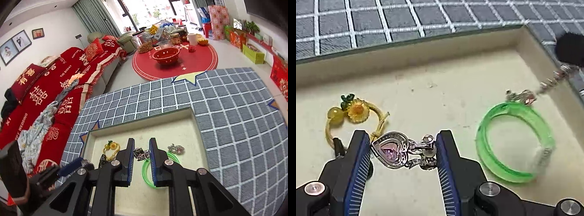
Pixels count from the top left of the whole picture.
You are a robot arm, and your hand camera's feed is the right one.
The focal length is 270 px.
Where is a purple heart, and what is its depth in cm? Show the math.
Position in the image: (396, 150)
Edge pixels: (403, 167), (404, 134)
Apparent span = sqrt((404 - 403)^2 + (167 - 134)^2) = 33 px
Real span ≈ 1.7 cm
Distance from the camera = focal length * real span / apparent span = 270 * 1.7 / 33 = 13.9 cm
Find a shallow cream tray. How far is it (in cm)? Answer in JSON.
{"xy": [392, 49], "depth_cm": 24.2}
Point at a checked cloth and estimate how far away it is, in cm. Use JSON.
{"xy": [313, 7], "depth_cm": 31.5}
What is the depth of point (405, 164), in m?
0.13
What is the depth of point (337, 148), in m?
0.19
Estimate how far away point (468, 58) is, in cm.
28.1
